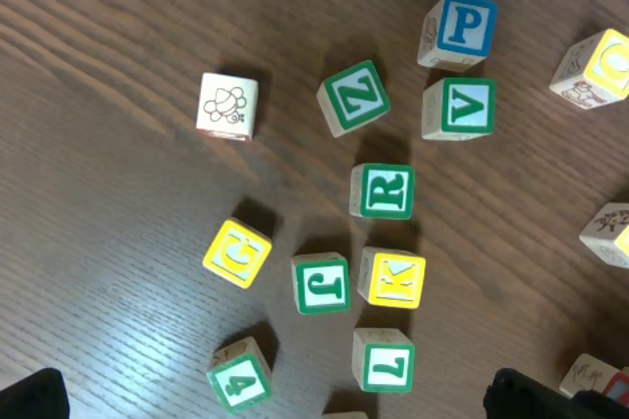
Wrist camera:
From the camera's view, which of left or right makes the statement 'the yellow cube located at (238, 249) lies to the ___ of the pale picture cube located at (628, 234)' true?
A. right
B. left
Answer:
B
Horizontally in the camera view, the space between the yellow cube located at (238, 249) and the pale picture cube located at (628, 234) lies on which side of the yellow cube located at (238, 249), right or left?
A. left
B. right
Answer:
B
